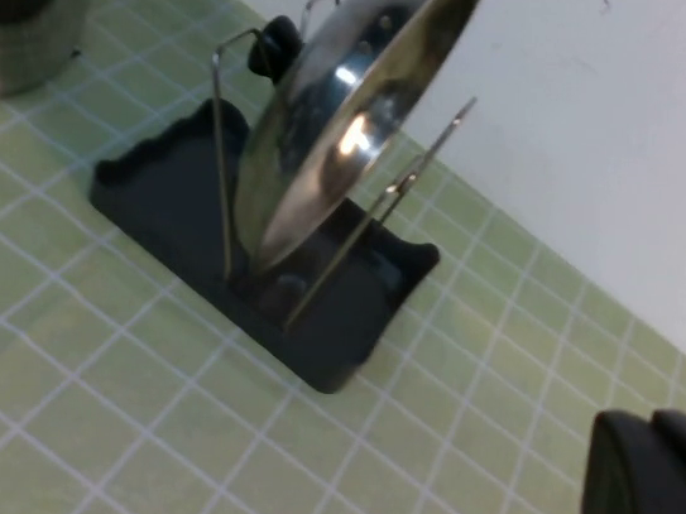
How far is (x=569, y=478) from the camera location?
0.523 m

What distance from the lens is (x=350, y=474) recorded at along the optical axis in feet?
1.467

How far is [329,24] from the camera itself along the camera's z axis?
0.362 m

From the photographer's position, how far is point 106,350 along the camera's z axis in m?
0.424

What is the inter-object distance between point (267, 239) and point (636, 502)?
32.7 cm

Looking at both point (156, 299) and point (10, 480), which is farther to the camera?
point (156, 299)

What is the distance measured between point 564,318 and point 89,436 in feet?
1.281

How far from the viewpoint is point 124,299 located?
44.8 centimetres

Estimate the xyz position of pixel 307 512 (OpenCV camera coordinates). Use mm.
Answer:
(-19, 140, 420)

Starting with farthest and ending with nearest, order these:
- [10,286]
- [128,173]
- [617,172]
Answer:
[617,172]
[128,173]
[10,286]

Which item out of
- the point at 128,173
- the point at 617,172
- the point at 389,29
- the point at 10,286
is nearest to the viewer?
the point at 389,29

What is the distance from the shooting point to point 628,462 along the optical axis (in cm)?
9.8

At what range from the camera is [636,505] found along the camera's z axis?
8.8 cm

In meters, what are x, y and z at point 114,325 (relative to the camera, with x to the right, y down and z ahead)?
(-0.130, 0.039, 0.436)

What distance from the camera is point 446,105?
658 millimetres

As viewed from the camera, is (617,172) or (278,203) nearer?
(278,203)

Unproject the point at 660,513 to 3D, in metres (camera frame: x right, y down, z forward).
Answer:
(0.035, 0.029, 0.086)

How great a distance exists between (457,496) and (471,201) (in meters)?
0.280

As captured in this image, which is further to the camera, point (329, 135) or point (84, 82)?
point (84, 82)

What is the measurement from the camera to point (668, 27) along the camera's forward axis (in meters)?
0.541

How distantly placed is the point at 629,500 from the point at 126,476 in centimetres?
34.0

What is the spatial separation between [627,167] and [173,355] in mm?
385

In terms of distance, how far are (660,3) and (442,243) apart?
229 mm
